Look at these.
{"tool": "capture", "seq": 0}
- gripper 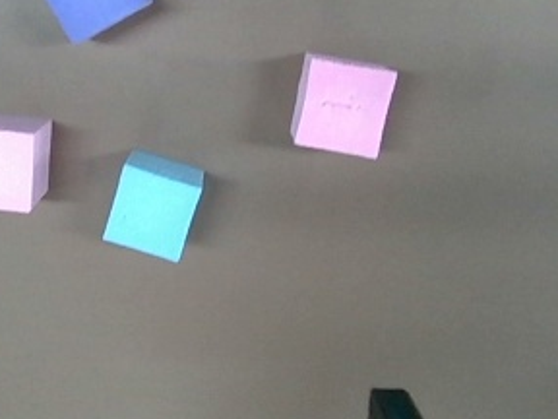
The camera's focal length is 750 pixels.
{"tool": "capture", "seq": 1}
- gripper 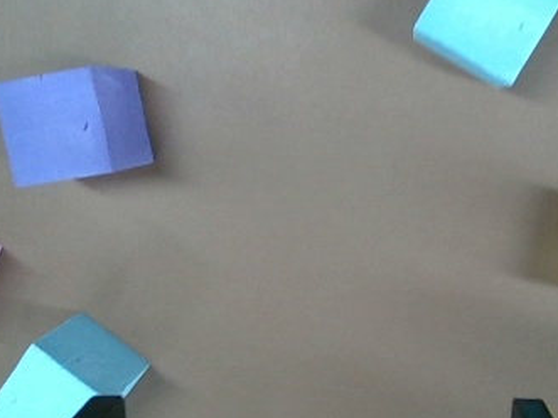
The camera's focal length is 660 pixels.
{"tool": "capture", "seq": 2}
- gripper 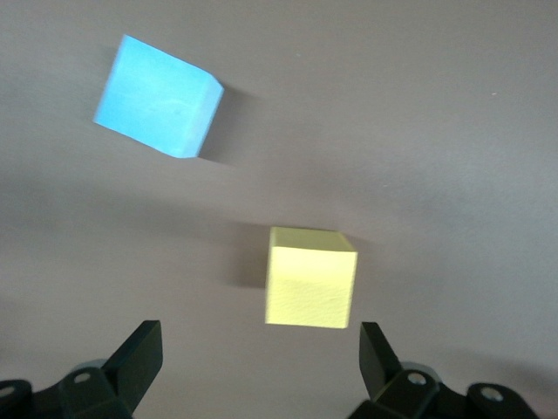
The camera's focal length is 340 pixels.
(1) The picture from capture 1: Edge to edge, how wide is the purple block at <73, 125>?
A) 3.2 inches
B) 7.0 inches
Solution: A) 3.2 inches
